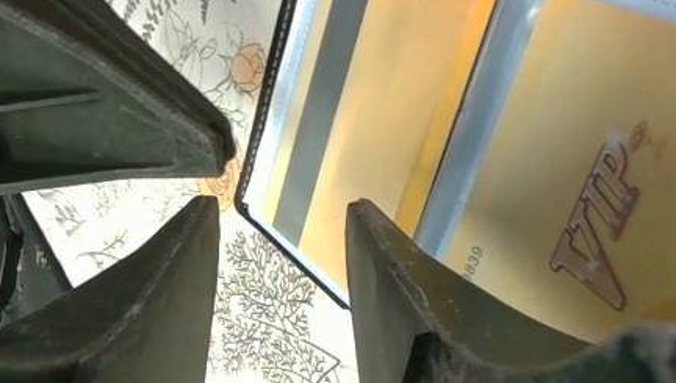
viewer distance to the spot at pixel [413, 238]: 16.3 centimeters
the spot at pixel [355, 50] distance from viewpoint: 17.6 centimeters
depth of the spot at pixel [14, 188]: 18.0 centimeters
